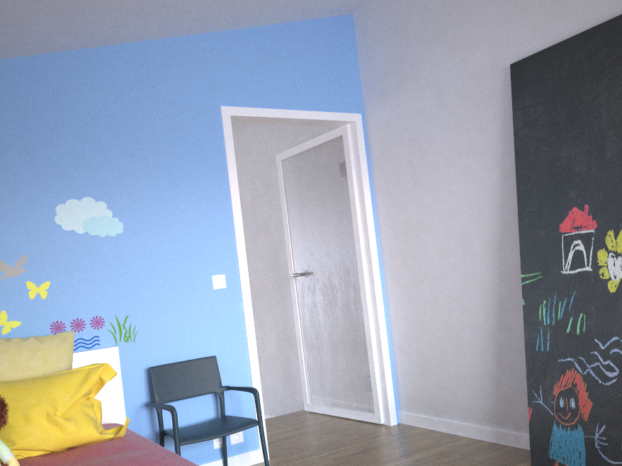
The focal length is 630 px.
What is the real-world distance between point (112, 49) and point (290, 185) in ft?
6.00

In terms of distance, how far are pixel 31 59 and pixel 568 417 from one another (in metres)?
3.17

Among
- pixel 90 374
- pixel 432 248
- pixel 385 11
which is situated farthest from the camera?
pixel 385 11

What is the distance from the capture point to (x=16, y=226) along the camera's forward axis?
3.15 meters

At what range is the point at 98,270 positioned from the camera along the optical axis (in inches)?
131

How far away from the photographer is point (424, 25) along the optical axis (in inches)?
150

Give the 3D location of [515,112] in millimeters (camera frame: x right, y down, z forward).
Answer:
(1033, -605, 3195)

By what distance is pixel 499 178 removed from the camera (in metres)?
3.37

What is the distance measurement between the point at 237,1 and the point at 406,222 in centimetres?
166

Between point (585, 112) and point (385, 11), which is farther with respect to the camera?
point (385, 11)

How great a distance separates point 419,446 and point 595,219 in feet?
5.42

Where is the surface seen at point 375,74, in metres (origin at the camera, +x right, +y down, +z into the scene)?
(0.43, -1.05, 4.24)

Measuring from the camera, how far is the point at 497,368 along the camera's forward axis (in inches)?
135

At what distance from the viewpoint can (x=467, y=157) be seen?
3564 millimetres

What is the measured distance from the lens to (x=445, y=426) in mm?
3811

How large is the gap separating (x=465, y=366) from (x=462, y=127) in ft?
4.56

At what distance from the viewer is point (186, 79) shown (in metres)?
3.72

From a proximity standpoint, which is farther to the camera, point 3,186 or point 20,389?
point 3,186

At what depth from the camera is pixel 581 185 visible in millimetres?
2842

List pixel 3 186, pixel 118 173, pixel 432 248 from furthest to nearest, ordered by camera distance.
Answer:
1. pixel 432 248
2. pixel 118 173
3. pixel 3 186

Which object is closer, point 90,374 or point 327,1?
point 90,374

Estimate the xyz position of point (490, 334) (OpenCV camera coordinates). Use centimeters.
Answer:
(101, 57, 347)

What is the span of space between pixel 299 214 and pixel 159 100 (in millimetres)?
1603
